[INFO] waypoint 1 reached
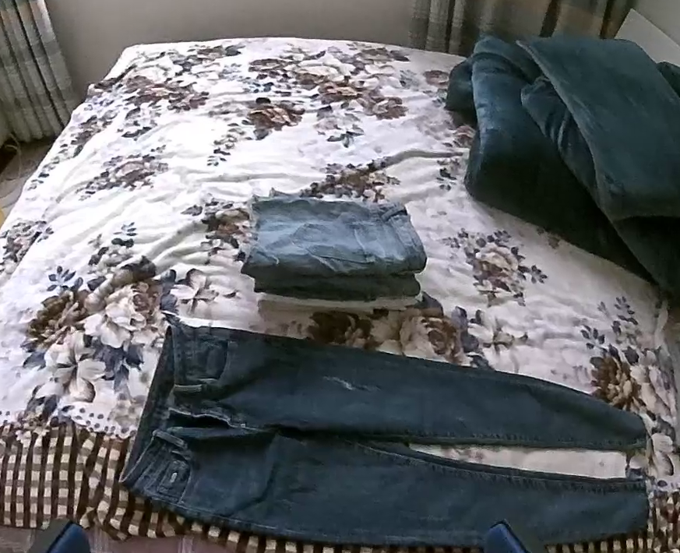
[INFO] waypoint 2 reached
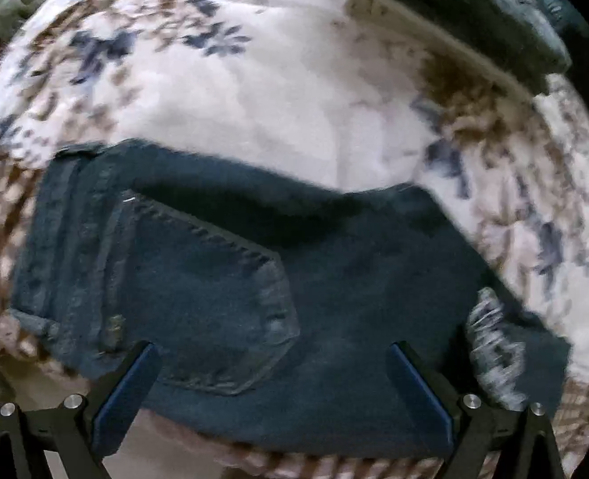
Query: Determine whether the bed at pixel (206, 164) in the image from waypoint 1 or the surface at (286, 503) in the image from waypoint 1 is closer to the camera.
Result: the surface at (286, 503) in the image from waypoint 1
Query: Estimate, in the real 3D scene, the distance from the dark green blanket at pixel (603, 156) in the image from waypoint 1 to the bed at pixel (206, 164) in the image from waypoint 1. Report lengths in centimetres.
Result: 89.6 cm
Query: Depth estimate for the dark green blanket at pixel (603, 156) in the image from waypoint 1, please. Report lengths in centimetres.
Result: 89.3 cm
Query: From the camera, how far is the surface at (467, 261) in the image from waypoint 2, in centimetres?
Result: 20.7 cm
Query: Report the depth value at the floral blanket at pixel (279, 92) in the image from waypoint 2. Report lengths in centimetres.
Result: 21.2 cm
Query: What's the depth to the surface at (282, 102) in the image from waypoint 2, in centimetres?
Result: 21.1 cm
